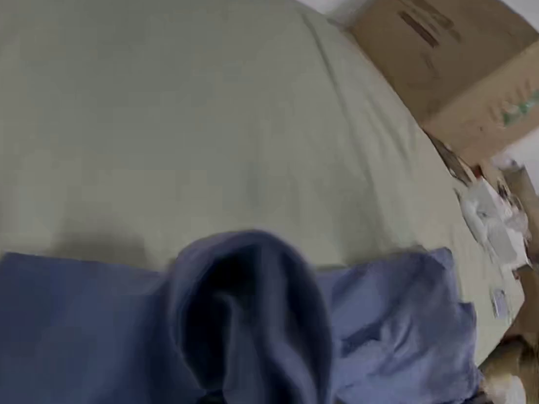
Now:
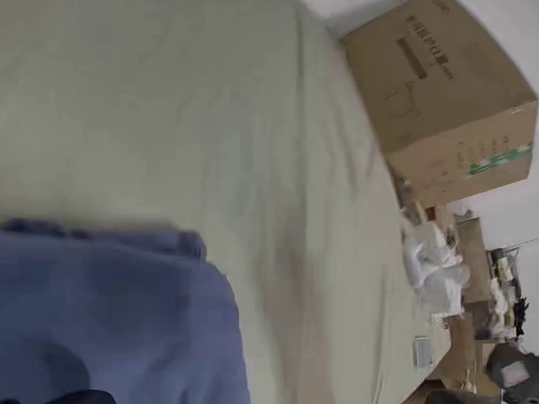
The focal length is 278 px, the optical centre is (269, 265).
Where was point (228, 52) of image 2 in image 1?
[261, 61]
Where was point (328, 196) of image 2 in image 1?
[386, 172]
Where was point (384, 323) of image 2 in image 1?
[463, 284]
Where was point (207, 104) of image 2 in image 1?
[264, 110]
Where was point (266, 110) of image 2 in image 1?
[312, 106]
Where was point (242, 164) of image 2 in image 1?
[310, 157]
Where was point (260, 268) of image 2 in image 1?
[351, 245]
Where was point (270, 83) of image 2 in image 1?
[305, 81]
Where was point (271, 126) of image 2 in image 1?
[320, 119]
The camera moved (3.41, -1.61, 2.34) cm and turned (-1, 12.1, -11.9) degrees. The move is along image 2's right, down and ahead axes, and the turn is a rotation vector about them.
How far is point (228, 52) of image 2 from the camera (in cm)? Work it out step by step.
Same point in image 1: (261, 61)
Lens distortion: too large to triangulate
Estimated depth ≈ 29.0 cm
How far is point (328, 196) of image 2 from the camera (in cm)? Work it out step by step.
Same point in image 1: (386, 172)
Lens distortion: too large to triangulate
Estimated depth ≈ 39.5 cm
